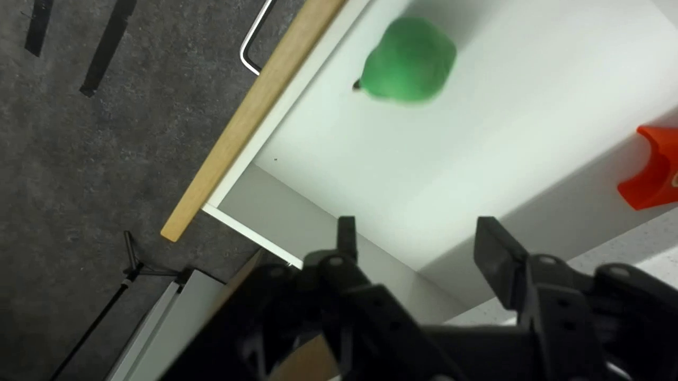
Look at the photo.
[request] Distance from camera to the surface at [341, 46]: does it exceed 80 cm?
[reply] Nope
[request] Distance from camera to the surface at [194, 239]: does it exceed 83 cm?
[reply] Yep
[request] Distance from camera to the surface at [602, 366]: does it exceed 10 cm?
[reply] Nope
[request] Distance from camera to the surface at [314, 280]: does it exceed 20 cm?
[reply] Nope
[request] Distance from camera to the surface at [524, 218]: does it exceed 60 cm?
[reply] Nope
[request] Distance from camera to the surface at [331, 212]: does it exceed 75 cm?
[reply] Nope
